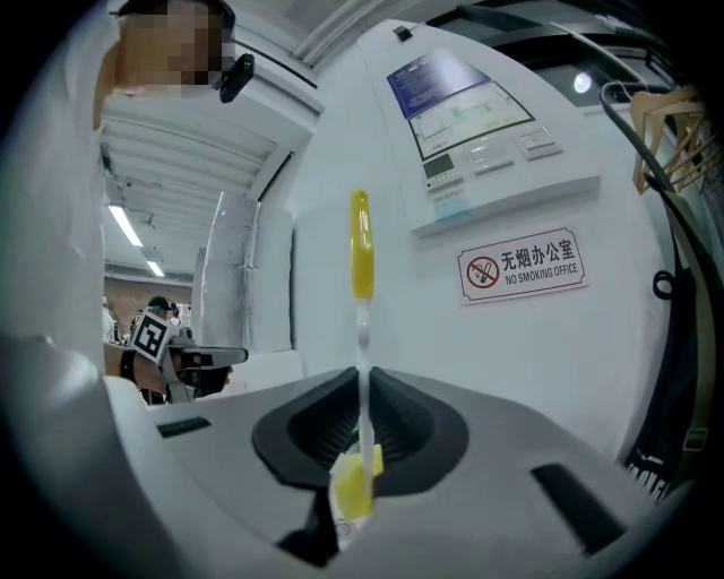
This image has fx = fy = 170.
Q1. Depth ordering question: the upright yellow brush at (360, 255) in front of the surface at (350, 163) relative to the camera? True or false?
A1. True

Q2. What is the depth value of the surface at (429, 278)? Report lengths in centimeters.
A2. 38.4 centimeters, roughly.

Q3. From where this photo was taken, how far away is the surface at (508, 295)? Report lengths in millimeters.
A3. The camera is 270 millimeters from the surface at (508, 295).

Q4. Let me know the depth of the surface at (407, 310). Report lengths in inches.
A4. Close to 16.1 inches.

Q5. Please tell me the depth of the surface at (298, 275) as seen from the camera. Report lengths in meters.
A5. The surface at (298, 275) sits about 0.750 meters away.

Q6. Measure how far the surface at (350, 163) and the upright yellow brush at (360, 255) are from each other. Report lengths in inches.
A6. It's about 27.7 inches.

